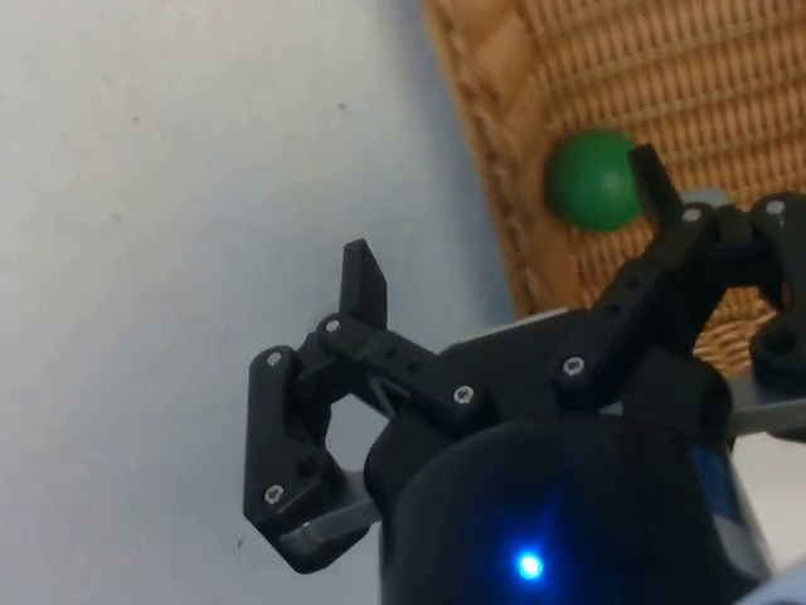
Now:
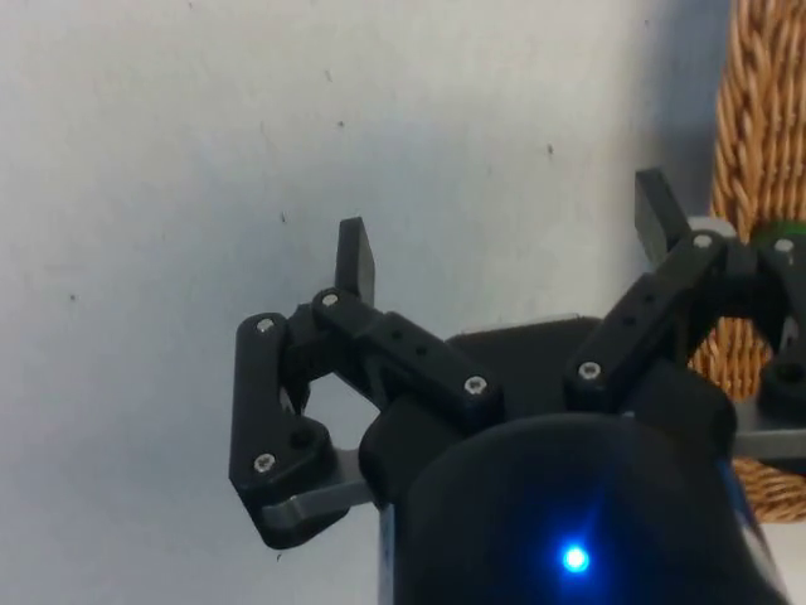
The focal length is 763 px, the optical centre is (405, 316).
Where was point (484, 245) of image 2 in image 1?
[316, 211]
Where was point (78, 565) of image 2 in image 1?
[64, 572]
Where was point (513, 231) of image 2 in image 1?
[338, 192]
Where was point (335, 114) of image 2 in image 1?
[128, 109]
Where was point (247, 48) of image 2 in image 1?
[29, 65]
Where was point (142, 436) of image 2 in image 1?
[74, 444]
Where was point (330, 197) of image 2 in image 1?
[154, 189]
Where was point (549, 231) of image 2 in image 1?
[374, 186]
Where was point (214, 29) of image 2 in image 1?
out of view
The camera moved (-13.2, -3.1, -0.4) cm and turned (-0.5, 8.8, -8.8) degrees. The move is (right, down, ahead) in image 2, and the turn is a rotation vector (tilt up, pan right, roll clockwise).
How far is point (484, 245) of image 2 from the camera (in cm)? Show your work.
Match in image 1: (316, 211)
Lens distortion: small
Without the rotation = (316, 211) rotated by (0.5, -8.8, 8.8) degrees = (213, 179)
Parallax in x = 213 - 484 = -271 px
Pixels from centre = 213 - 405 = -192 px
Depth = (focal length × move right - pixels from centre × move ahead) / parallax = (763 × (-13.2) - (-192) × (-0.4)) / (-271) = (-10071.6 - 76.8) / (-271) = -10148.4 / (-271) = 37.4 cm
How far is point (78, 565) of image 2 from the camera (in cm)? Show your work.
Match in image 1: (64, 572)
Lens distortion: small
Without the rotation = (64, 572) rotated by (0.5, -8.8, 8.8) degrees = (-126, 518)
Parallax in x = -126 - 78 = -204 px
Pixels from centre = -126 - 405 = -531 px
Depth = (focal length × move right - pixels from centre × move ahead) / parallax = (763 × (-13.2) - (-531) × (-0.4)) / (-204) = (-10071.6 - 212.4) / (-204) = -10284 / (-204) = 50.4 cm
